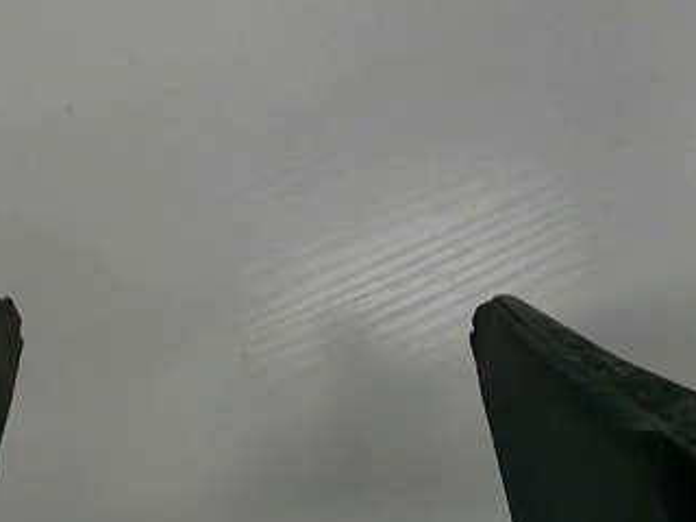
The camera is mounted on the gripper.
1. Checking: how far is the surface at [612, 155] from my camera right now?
23.8 centimeters
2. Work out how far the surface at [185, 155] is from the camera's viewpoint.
26.5 centimeters
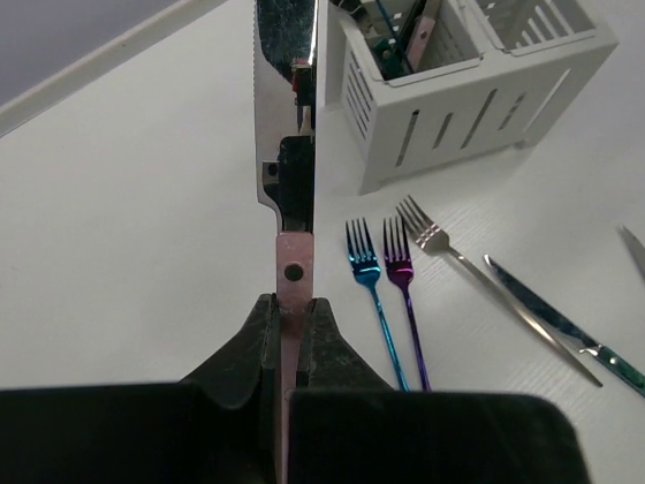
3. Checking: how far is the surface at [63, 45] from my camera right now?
46.7 centimeters
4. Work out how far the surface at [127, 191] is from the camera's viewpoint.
42.1 centimeters
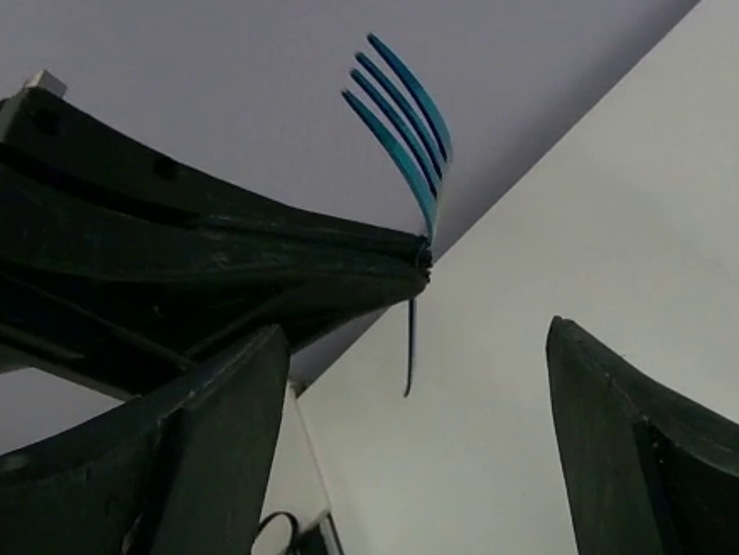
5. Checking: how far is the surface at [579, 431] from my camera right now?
11.3 centimeters
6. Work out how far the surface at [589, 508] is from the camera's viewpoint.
10.8 centimeters
